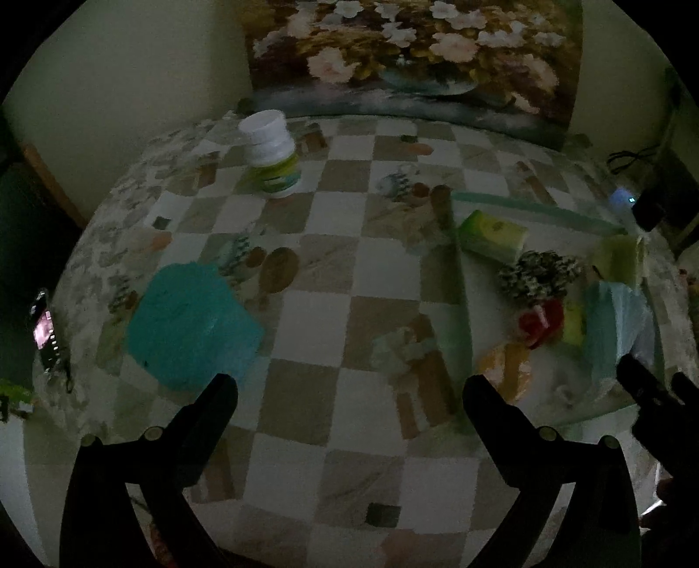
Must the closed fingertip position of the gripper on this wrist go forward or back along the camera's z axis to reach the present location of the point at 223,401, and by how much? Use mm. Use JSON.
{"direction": "back", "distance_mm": 36}

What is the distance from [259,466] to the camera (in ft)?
0.598

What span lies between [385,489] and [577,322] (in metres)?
0.223

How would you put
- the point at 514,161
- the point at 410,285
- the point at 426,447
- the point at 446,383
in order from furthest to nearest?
the point at 514,161 → the point at 410,285 → the point at 446,383 → the point at 426,447

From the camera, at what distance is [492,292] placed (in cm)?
22.7

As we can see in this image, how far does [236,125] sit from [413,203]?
0.395 meters

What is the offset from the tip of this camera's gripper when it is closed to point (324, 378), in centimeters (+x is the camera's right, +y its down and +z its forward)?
(-1.9, 3.0, 8.3)

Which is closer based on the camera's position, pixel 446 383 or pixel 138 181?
pixel 446 383

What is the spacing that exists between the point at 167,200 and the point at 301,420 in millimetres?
355

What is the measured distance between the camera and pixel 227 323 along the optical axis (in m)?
0.165

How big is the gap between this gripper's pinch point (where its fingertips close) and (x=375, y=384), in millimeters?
87

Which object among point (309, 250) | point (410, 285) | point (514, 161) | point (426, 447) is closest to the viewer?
point (426, 447)

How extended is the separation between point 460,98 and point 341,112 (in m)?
0.211

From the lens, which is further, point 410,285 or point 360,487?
point 410,285

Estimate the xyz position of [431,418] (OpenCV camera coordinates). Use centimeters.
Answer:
(6.6, 9.4, 19.1)

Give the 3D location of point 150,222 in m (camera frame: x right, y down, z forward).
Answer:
(-0.281, -0.110, 0.292)

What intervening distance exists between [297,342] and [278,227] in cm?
13.6

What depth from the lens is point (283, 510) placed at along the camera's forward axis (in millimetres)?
164

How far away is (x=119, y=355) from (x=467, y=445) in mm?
372

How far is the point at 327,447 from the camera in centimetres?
18.8

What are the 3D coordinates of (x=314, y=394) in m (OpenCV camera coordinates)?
(-0.027, 0.077, 0.208)

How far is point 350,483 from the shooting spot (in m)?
0.173

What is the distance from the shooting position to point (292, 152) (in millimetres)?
265

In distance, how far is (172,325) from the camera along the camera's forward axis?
14.6 cm

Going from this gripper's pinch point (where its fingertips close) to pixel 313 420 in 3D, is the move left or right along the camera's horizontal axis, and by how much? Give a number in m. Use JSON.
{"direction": "left", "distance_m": 0.027}

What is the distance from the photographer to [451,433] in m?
0.184

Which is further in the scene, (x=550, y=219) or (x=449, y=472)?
(x=550, y=219)
